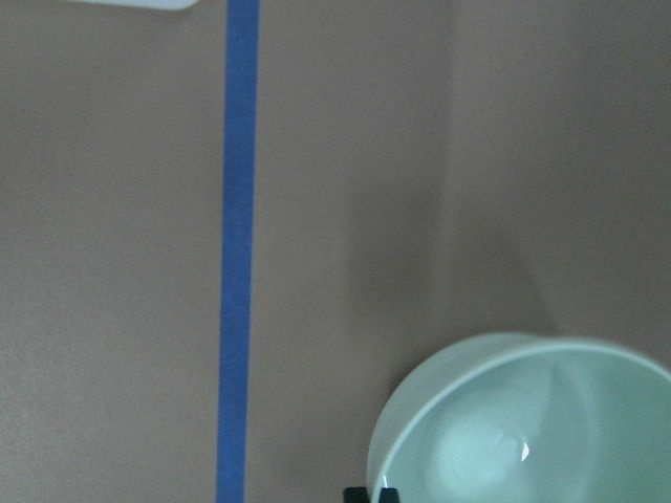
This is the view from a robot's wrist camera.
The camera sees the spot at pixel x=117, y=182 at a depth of 6 in.
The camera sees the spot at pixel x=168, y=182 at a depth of 7 in.
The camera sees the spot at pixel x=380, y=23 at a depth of 7 in.
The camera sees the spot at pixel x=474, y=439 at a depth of 8 in.
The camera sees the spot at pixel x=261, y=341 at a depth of 7 in.
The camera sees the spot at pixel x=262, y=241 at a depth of 7 in.
